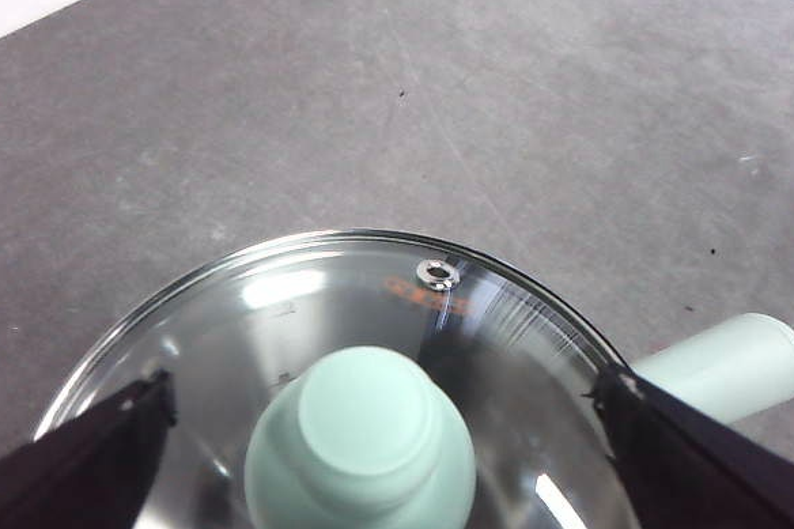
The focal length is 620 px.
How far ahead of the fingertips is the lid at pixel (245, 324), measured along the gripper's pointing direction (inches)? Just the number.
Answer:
1.5
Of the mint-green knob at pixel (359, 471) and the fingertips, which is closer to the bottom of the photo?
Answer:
the mint-green knob at pixel (359, 471)
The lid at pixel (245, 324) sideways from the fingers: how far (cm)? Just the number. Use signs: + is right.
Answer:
-3.8
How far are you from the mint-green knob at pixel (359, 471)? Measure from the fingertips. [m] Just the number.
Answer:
0.019
